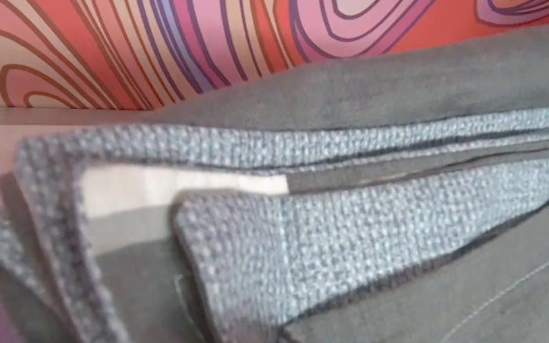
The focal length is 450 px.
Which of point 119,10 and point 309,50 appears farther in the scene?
point 309,50

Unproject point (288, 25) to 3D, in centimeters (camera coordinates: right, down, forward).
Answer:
(1.3, -12.1, 43.6)

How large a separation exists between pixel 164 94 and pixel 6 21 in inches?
5.24

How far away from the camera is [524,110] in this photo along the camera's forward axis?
169 mm

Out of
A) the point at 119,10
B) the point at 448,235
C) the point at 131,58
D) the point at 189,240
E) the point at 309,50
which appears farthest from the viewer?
the point at 309,50

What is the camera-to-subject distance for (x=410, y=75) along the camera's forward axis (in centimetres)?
14.2

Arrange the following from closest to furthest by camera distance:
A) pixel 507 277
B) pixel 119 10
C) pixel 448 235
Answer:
pixel 448 235 < pixel 507 277 < pixel 119 10

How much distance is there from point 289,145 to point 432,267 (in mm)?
57

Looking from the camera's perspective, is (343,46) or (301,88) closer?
(301,88)

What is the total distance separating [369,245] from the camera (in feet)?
0.396

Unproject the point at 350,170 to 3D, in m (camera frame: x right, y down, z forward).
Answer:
(0.021, 0.000, 0.127)

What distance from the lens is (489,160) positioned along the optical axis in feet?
0.519

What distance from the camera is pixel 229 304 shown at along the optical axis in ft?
0.312

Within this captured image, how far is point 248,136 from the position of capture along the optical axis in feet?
0.364

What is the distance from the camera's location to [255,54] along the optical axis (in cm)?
44.5

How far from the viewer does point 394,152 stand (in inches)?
5.37

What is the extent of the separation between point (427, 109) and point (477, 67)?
0.96 inches

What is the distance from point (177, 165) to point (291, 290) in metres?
0.038

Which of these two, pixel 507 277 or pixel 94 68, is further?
pixel 94 68

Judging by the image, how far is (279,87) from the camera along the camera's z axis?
12.3cm

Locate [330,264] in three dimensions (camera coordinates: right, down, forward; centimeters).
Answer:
(1.5, 2.3, 11.4)

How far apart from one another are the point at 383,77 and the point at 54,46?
31.6cm
